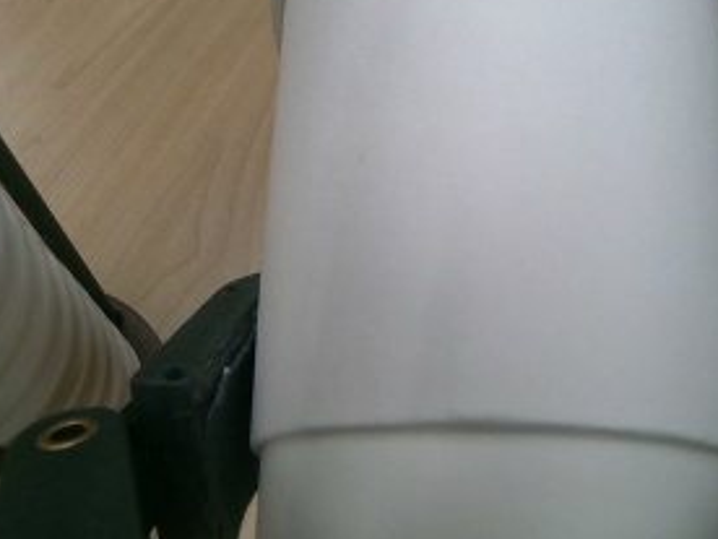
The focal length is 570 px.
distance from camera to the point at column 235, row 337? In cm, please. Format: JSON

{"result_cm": 8.1}

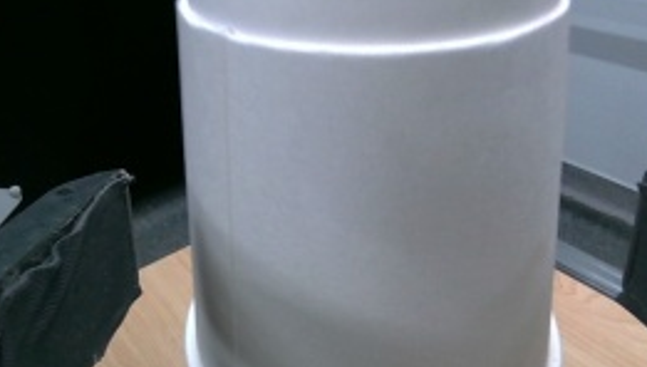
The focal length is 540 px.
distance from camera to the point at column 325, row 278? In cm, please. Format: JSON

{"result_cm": 8.2}

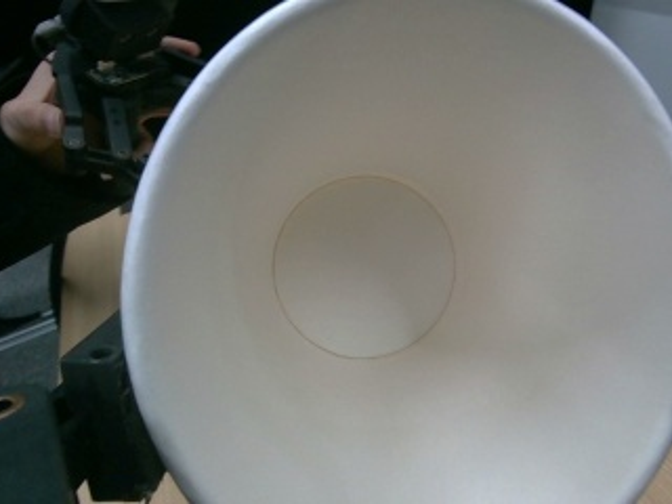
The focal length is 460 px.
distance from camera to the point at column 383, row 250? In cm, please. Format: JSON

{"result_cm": 12.9}

